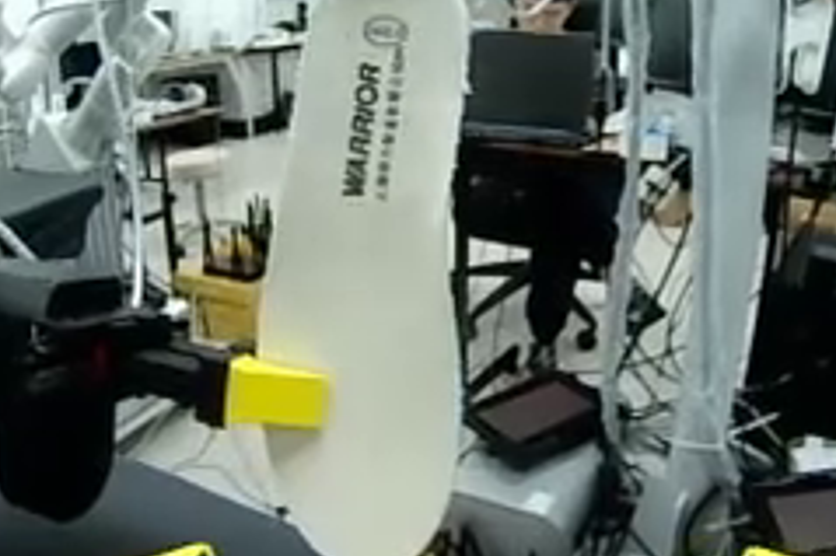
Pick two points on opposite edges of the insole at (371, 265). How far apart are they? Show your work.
Physical span ≈ 7.2 cm
Endpoints: (272, 263), (450, 267)
Span in the image = √((450 − 272)² + (267 − 263)²) = 178 px
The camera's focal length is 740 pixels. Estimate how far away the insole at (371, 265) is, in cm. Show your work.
Depth = focal length × physical span ÷ span in the image = 740 × 7.2 ÷ 178 = 29.9 cm
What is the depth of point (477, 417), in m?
1.310
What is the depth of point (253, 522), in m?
0.447
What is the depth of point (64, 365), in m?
0.260
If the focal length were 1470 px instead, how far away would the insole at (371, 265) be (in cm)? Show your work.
Depth = focal length × physical span ÷ span in the image = 1470 × 7.2 ÷ 178 = 59.5 cm
